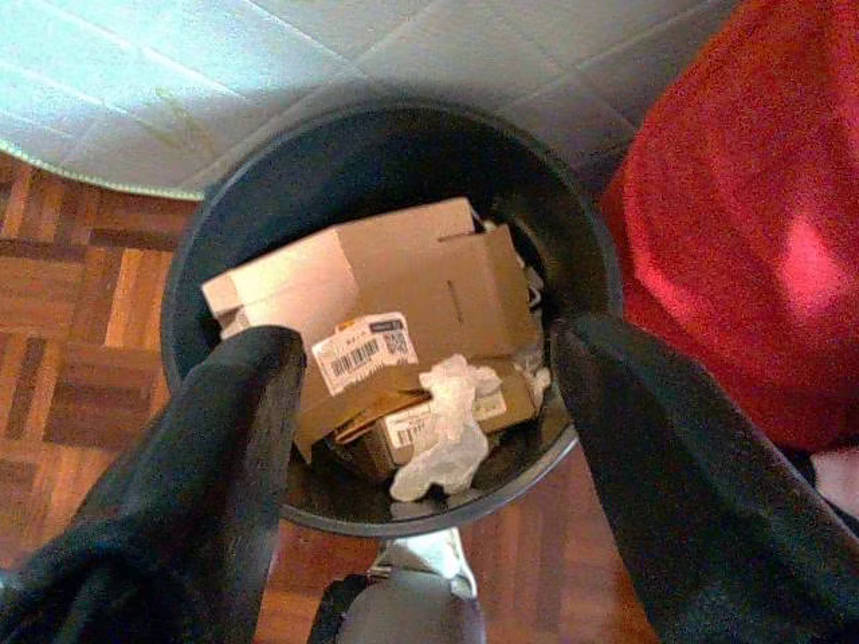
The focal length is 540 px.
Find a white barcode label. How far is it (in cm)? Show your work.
Position in the image: (364, 352)
Opposite edges: (318, 367), (408, 332)
Apparent span = √((408 - 318)² + (367 - 332)²) = 97 px
True span ≈ 7.8 cm
Depth = focal length × true span / apparent span = 540 × 7.8 / 97 = 43.4 cm
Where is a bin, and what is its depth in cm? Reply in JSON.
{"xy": [216, 228], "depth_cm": 40.3}
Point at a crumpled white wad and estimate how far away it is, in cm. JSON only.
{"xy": [443, 423], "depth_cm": 40.6}
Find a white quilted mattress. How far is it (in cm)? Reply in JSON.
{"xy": [270, 69], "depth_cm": 38.3}
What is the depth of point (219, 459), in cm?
6.2
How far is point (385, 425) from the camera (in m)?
0.417
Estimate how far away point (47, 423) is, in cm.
67.8
